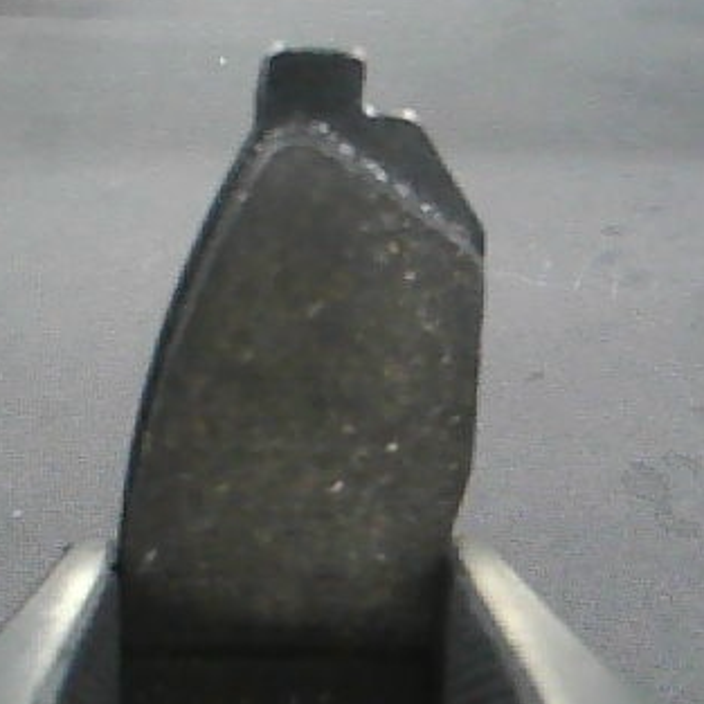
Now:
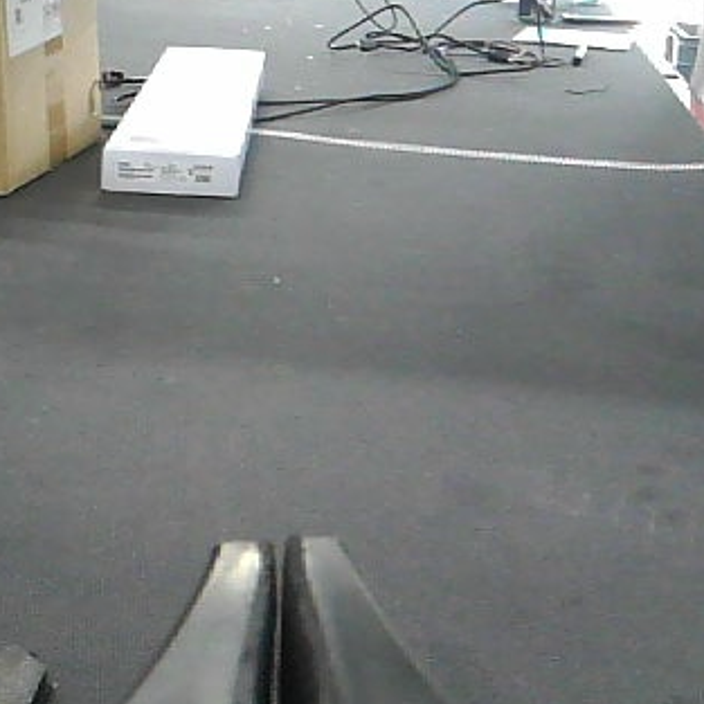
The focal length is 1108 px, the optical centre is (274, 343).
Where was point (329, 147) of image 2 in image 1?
out of view
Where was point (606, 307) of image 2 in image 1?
[570, 55]
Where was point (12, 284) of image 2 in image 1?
out of view
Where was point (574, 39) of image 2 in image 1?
out of view
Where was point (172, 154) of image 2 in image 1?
out of view
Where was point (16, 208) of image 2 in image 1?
out of view
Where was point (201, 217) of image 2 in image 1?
out of view
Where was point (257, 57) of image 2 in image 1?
out of view
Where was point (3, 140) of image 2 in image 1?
out of view
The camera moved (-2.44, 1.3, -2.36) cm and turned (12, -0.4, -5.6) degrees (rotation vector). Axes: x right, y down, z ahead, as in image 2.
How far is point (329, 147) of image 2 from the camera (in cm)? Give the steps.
Match in image 1: out of view, so can't triangulate
Estimated depth ~ 133.6 cm
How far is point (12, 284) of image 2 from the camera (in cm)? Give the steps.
Match in image 1: out of view, so can't triangulate
Estimated depth ~ 89.9 cm
